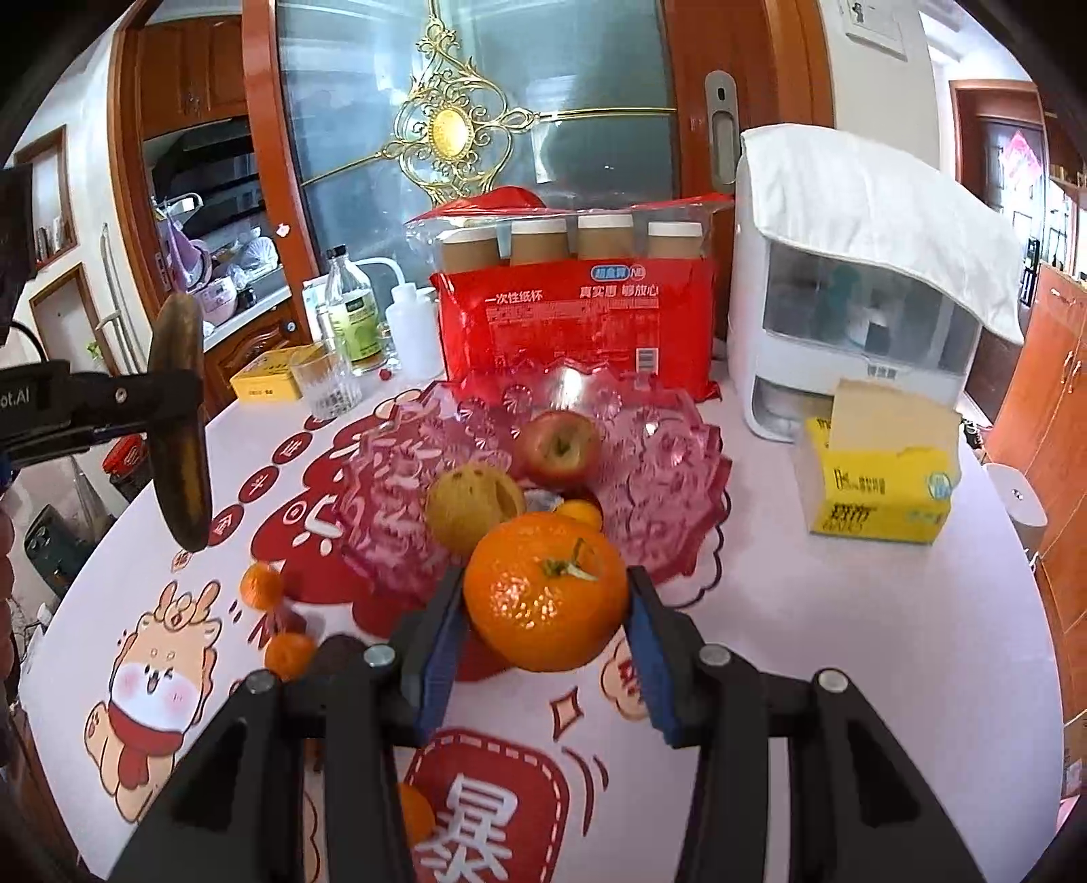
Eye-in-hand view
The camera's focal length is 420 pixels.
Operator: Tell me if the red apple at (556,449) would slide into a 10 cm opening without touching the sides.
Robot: yes
